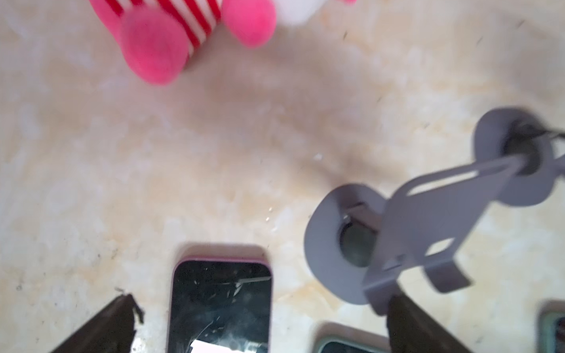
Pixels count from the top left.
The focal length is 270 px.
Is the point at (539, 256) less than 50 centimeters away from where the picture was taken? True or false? True.
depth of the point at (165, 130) Approximately 19.6 centimeters.
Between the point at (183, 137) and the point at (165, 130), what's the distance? Approximately 1.5 centimeters.
